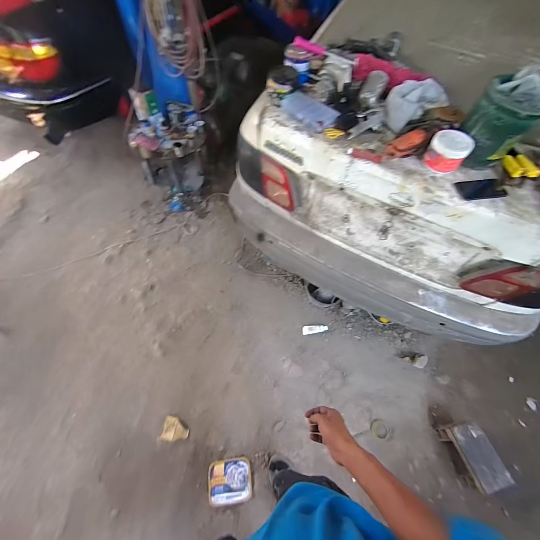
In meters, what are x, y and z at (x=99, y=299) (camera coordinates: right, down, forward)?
(-1.142, 0.199, 1.724)

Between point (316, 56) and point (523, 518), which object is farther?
point (523, 518)

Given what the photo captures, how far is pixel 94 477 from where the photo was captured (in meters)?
1.228

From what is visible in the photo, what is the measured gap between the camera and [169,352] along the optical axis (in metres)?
1.522

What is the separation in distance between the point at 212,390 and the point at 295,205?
42.06 inches

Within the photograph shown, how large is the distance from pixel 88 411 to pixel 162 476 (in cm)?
53.0

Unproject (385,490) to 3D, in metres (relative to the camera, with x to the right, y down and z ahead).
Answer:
(0.192, 0.366, 0.428)

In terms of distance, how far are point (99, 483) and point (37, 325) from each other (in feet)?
3.212

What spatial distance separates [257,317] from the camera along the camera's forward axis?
1649 mm

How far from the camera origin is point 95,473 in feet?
4.059

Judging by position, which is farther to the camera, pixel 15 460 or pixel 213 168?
pixel 213 168

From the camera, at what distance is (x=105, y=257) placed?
6.171ft

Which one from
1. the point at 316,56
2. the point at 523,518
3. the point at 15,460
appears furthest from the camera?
the point at 15,460

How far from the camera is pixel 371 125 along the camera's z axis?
898 mm

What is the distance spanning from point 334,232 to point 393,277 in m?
0.319

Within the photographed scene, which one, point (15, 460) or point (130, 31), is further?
point (130, 31)

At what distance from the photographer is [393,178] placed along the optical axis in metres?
0.834

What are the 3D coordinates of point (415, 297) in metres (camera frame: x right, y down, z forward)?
(0.608, 0.114, 1.074)

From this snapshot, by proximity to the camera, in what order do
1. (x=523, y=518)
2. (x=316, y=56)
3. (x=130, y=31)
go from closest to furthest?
1. (x=316, y=56)
2. (x=523, y=518)
3. (x=130, y=31)

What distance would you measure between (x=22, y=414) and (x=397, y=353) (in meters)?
2.074

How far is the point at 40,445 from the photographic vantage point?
1282 mm

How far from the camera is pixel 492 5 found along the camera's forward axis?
103.3cm

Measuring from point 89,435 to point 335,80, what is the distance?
1.950 meters
